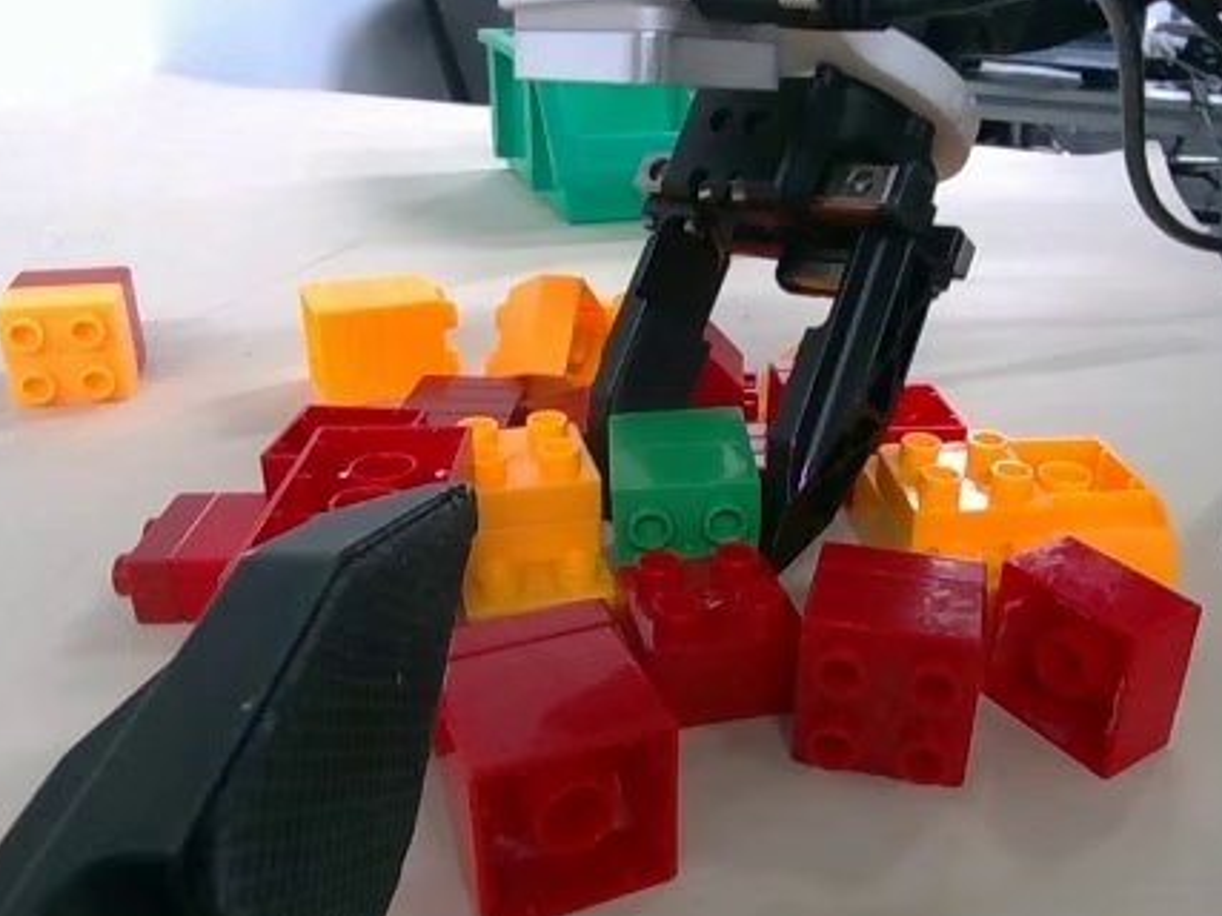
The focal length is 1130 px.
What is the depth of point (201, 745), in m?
0.060
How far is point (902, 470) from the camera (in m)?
0.236
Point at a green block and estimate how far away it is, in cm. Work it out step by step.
Pixel: (685, 476)
Edge pixels: (609, 491), (757, 476)
Span in pixels = sqrt((757 - 609)^2 + (491 - 476)^2) = 149 px
Physical span ≈ 2.8 cm
Depth = focal length * physical span / span in pixels = 1130 * 2.8 / 149 = 21.2 cm
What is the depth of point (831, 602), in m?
0.186
